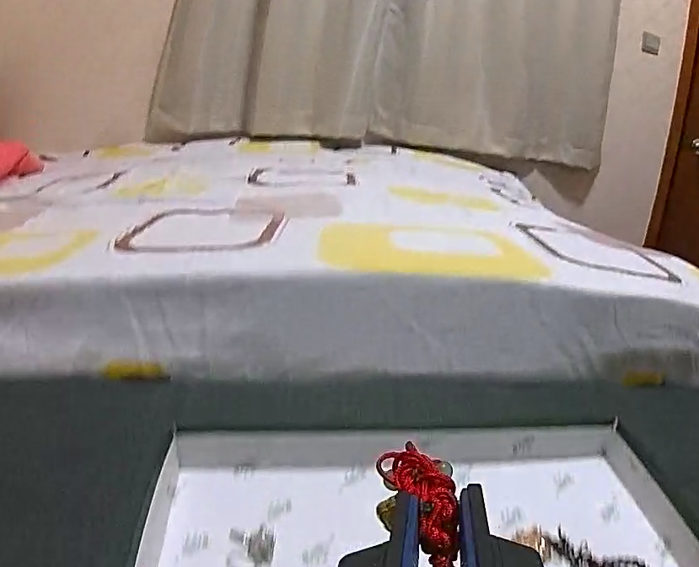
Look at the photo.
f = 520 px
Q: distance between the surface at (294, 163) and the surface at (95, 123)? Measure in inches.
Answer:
approx 39.6 in
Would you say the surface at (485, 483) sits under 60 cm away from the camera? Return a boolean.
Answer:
True
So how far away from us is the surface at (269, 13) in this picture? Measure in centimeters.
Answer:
About 160.0 cm from the camera.
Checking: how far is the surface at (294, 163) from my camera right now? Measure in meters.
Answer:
About 1.343 m from the camera.
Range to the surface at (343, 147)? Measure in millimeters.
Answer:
Depth: 1799 mm.
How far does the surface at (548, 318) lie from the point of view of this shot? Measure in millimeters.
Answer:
Approximately 515 mm.
